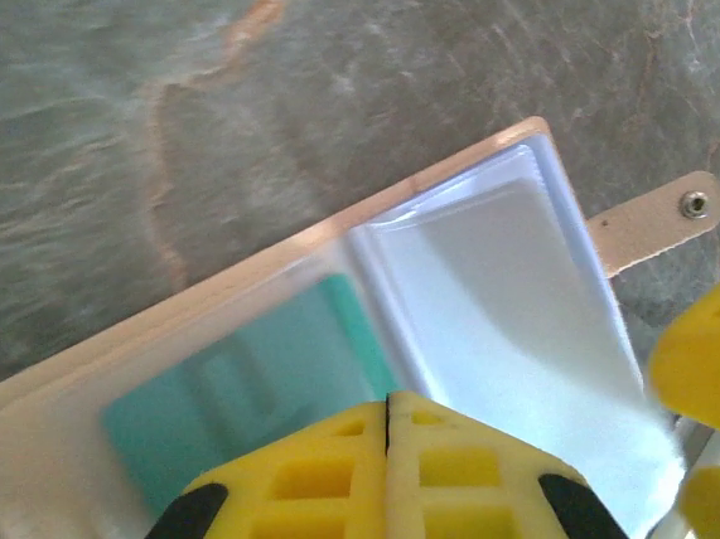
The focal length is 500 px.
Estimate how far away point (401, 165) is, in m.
0.133
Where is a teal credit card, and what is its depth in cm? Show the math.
Location: (308, 362)
Endpoints: (121, 457), (372, 329)
Size in the image = √((372 - 121)² + (457 - 329)²) = 282 px
Physical size ≈ 5.5 cm
Depth = focal length × physical size / size in the image = 500 × 5.5 / 282 = 9.8 cm
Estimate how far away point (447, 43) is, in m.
0.150
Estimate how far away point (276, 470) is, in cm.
6.6
